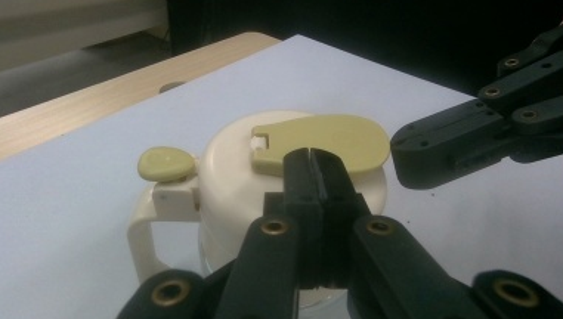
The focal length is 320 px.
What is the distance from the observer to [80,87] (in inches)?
59.57

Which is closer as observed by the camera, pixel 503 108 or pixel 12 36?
pixel 503 108

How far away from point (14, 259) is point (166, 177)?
0.160m

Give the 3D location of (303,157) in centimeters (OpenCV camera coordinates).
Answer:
(0.7, -0.1, 9.7)

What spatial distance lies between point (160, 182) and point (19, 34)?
1472 millimetres

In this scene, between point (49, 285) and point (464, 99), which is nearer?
point (49, 285)

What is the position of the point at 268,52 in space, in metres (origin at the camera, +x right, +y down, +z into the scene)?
(-0.021, -0.164, 0.489)

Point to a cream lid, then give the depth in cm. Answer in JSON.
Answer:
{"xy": [246, 175], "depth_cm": 12.1}

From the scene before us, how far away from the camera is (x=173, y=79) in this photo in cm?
44.1

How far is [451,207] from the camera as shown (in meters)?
0.284

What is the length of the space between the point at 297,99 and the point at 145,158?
0.285 meters

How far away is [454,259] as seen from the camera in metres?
0.244

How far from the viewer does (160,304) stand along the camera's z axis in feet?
0.177

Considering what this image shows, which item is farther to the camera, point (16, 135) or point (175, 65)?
point (175, 65)

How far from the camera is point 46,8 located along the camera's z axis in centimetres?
120.5

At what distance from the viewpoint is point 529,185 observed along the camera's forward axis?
318 mm

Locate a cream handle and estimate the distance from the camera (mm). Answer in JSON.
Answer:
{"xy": [142, 235], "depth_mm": 143}

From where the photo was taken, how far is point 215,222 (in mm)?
118

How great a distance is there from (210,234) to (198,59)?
429 millimetres
